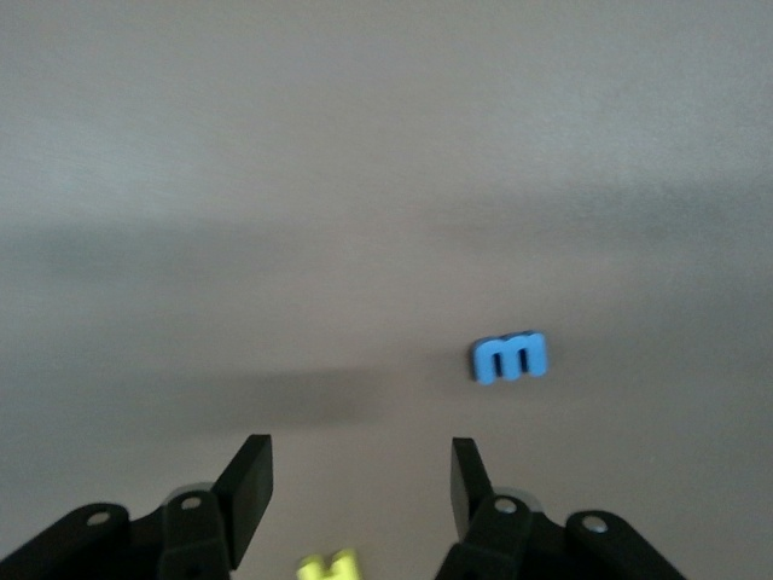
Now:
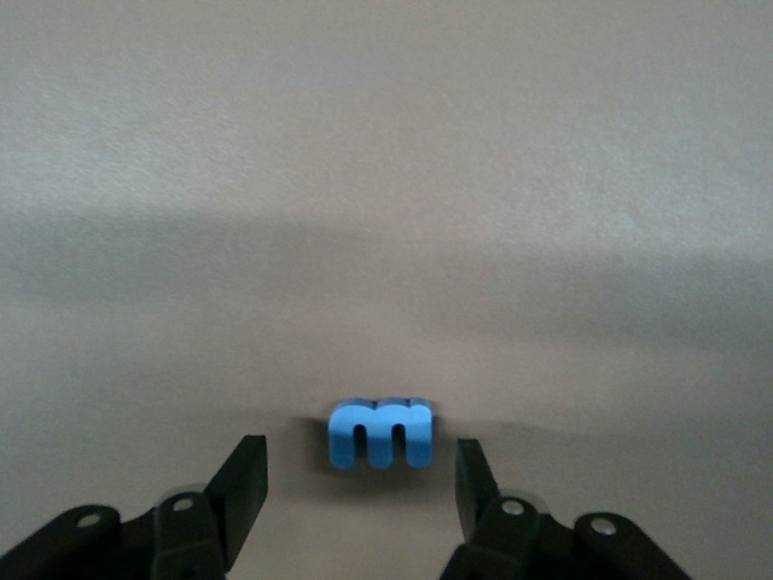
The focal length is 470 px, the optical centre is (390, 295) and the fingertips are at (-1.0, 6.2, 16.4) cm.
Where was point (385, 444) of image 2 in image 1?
[514, 363]
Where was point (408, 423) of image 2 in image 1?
[529, 347]
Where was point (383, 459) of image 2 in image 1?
[513, 373]
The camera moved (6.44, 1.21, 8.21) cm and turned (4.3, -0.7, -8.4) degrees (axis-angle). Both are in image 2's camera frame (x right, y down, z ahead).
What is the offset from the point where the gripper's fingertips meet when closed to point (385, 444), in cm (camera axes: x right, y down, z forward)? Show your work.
In image 1: (514, 363)
Lens distortion: small
Without the rotation = (514, 363) rotated by (-4.3, 0.7, 8.4) degrees = (508, 418)
Shift in x = 508 − 385 = 123 px
Pixels from centre = 508 − 390 = 118 px
Depth = (focal length × move right − pixels from centre × move ahead) / shift = (470 × 6.44 − 118 × 8.21) / 123 = (3026.8 − 968.78) / 123 = 2058.02 / 123 = 16.7 cm
Right of the camera = (x − centre x) × depth / focal length = (385 − 390) × 16.7 / 470 = -0.2 cm
Down from the camera = (y − centre y) × depth / focal length = (444 − 295) × 16.7 / 470 = 5.3 cm
Offset = (right, down, depth) − fingertips = (-0.2, 5.3, 16.7) − (-1.0, 6.2, 16.4) = (0.8, -0.9, 0.3) cm
Between the fingers? yes
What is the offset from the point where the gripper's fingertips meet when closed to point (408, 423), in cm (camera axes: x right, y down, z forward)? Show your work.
In image 1: (529, 347)
Lens distortion: small
Without the rotation = (529, 347) rotated by (-4.3, 0.7, 8.4) degrees = (525, 404)
Shift in x = 525 − 408 = 117 px
Pixels from centre = 525 − 390 = 135 px
Depth = (focal length × move right − pixels from centre × move ahead) / shift = (470 × 6.44 − 135 × 8.21) / 117 = (3026.8 − 1108.35) / 117 = 1918.45 / 117 = 16.4 cm
Right of the camera = (x − centre x) × depth / focal length = (408 − 390) × 16.4 / 470 = 0.6 cm
Down from the camera = (y − centre y) × depth / focal length = (423 − 295) × 16.4 / 470 = 4.5 cm
Offset = (right, down, depth) − fingertips = (0.6, 4.5, 16.4) − (-1.0, 6.2, 16.4) = (1.6, -1.7, 0.0) cm
Between the fingers? maybe
